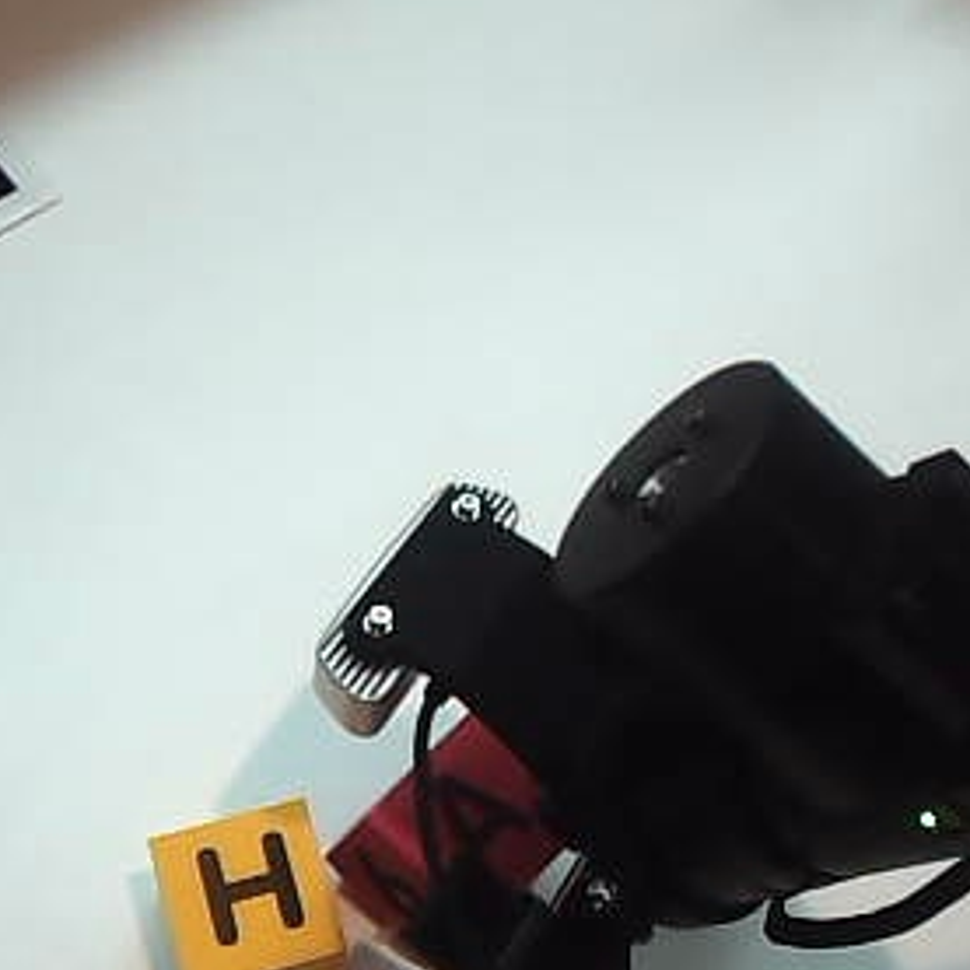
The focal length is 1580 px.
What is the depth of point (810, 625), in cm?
30.8
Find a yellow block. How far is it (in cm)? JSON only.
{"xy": [243, 884], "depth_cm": 48.1}
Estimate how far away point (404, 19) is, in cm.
69.9
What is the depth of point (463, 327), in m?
0.631
